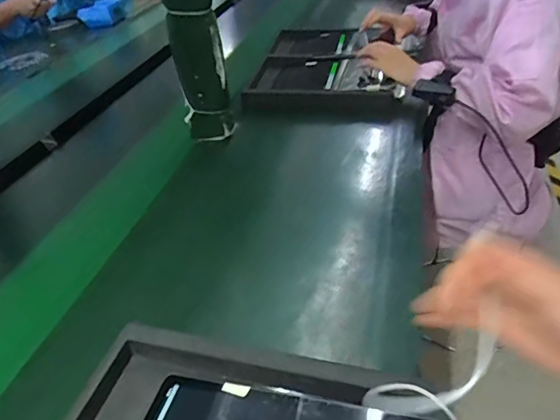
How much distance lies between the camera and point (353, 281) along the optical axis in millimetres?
524

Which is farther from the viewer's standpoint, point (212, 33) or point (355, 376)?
point (212, 33)

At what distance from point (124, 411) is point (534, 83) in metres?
0.731

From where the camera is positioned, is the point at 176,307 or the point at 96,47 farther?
the point at 96,47

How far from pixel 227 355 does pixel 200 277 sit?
63.6 centimetres

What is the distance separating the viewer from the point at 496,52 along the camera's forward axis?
0.747 m

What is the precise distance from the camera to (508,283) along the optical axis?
0.324 metres

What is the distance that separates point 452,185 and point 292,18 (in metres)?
0.900

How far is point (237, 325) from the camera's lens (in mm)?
1087

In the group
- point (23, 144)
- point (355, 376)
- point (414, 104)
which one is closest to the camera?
point (355, 376)

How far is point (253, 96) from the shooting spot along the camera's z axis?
2.869ft

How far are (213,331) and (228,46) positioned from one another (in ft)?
6.421

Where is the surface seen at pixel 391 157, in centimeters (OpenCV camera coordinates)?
(18.3, -8.7, 74.6)

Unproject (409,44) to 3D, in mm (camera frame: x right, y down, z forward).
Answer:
(314, -401, 1099)

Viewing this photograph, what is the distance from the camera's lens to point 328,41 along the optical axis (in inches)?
46.55

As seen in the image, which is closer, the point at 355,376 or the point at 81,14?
the point at 355,376

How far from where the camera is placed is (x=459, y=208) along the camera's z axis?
1001mm

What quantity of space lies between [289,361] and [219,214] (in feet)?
1.932

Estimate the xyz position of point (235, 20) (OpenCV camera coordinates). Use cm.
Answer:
(-24.1, -102.4, 245.0)

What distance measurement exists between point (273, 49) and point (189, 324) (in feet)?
2.252

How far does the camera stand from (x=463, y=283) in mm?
340

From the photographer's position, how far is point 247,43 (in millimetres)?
1650

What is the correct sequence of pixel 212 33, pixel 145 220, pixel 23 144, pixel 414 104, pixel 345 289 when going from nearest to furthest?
pixel 345 289, pixel 212 33, pixel 414 104, pixel 145 220, pixel 23 144
